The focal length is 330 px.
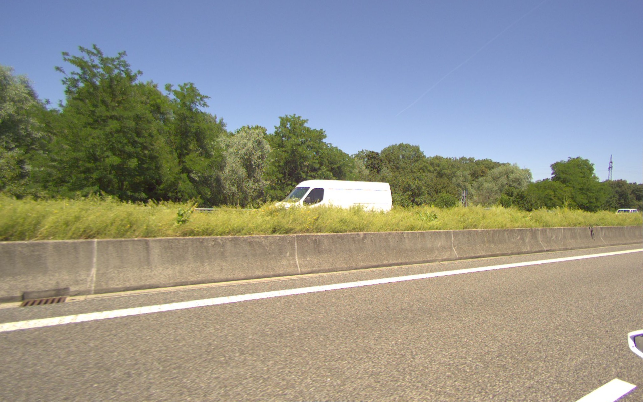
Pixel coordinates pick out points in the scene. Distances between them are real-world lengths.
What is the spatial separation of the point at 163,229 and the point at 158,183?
28.9m

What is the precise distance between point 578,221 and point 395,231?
1113cm

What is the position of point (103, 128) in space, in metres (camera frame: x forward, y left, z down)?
(24.50, 16.35, -5.38)

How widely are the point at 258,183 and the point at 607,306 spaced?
38133 mm

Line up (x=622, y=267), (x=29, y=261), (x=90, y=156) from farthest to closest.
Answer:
(x=90, y=156)
(x=622, y=267)
(x=29, y=261)

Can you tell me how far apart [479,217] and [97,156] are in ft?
86.1

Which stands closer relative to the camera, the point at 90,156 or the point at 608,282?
the point at 608,282

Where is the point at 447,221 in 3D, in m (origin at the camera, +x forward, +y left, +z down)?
(10.74, -4.04, 0.57)

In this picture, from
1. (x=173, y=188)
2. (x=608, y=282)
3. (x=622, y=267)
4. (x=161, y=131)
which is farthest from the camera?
(x=173, y=188)

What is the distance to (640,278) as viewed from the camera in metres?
7.26

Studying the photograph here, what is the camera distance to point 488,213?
1204cm

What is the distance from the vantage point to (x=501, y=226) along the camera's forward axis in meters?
11.3

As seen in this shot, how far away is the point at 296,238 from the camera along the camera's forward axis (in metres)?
7.27

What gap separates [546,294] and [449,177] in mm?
68252

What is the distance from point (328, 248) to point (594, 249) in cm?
1095

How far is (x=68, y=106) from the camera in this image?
24638mm

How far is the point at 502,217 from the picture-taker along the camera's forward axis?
38.2 ft

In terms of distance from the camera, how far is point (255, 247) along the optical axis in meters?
6.72

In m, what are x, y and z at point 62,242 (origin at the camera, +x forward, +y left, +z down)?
(5.21, 4.14, 0.58)

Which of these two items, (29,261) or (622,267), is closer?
(29,261)

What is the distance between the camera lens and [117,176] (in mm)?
24841

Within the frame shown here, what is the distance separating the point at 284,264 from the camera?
6956 mm

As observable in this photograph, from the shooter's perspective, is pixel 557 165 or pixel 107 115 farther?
pixel 557 165
